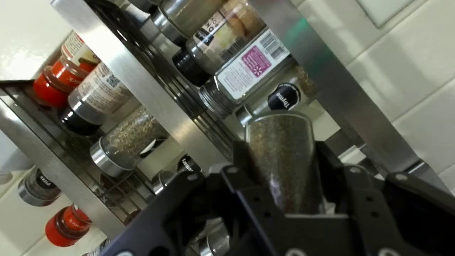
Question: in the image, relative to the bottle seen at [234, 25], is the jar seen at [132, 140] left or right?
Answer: left

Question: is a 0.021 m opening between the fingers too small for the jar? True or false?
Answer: true

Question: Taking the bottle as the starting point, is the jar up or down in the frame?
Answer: down

